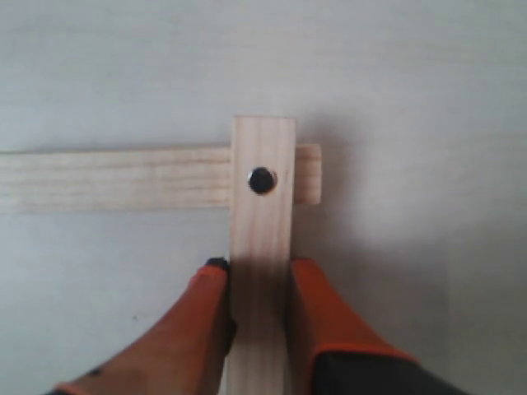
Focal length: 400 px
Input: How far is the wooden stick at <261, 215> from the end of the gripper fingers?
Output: That's about 2.5 centimetres.
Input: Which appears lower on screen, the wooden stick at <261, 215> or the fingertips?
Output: In the frame, the fingertips appear lower than the wooden stick at <261, 215>.
